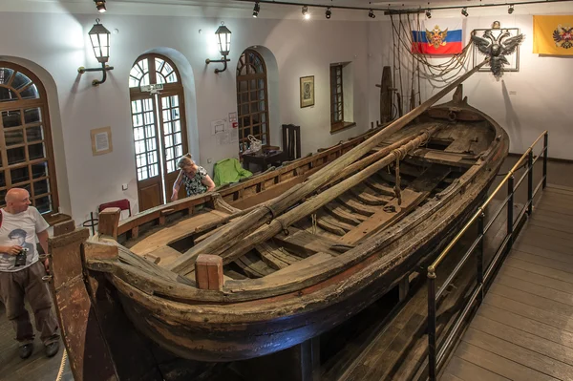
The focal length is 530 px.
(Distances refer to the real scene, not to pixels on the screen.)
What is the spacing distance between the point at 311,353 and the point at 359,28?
10.1 m

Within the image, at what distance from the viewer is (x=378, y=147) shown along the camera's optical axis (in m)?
7.04

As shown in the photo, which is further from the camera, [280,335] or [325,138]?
[325,138]

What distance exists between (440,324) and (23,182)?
506cm

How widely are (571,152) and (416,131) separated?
4.61 meters

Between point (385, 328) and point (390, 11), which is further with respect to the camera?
point (390, 11)

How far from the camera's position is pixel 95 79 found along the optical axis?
6.91 m

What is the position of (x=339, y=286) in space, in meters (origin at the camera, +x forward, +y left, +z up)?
(3.45, -0.34, -0.62)

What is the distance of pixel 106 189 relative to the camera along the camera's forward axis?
7227 millimetres

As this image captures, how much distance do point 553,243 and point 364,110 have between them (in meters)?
8.27

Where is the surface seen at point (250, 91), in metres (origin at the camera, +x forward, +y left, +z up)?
(9.91, 0.67, 1.84)

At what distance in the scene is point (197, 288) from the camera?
9.88 ft

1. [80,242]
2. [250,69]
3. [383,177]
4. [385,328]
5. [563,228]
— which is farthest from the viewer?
[250,69]

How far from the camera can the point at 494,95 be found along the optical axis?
11.1 meters

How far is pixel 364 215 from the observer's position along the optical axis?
564 centimetres

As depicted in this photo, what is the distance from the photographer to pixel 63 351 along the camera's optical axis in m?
4.66

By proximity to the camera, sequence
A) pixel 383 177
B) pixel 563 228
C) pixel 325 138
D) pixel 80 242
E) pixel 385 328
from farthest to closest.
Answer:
pixel 325 138, pixel 383 177, pixel 563 228, pixel 385 328, pixel 80 242

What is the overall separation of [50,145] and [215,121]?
280 cm

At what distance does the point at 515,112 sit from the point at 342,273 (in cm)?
877

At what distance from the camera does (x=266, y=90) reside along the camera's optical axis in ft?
33.4

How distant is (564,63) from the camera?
1005cm

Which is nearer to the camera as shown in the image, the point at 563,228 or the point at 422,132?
the point at 563,228

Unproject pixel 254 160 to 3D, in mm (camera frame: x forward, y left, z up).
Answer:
(9320, 559, 517)
